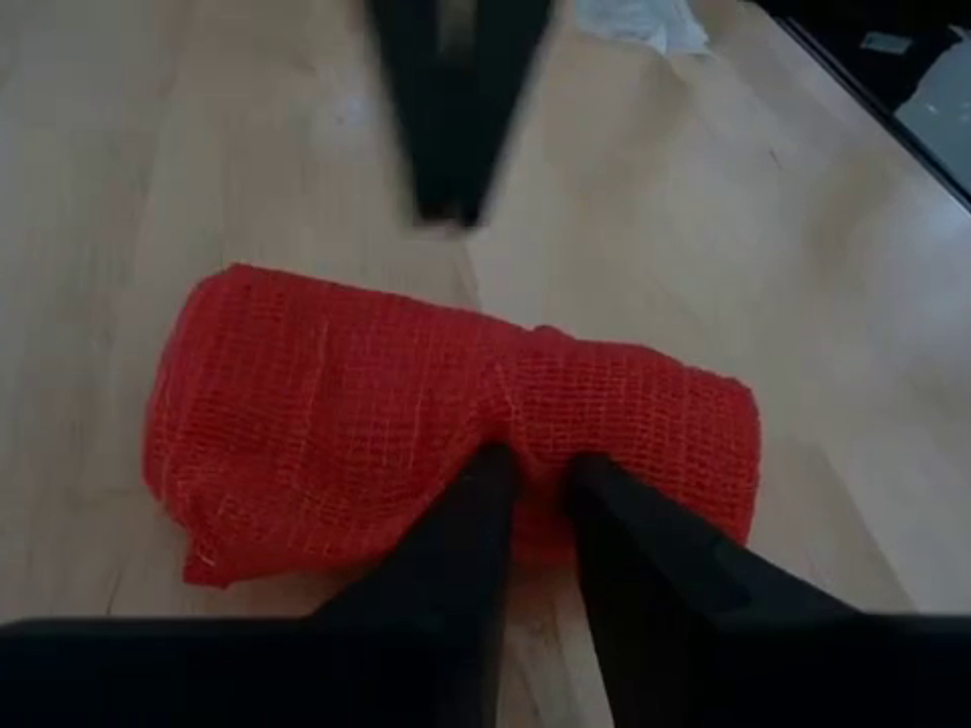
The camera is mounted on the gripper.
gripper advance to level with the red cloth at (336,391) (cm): 0.9
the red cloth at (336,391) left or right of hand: left
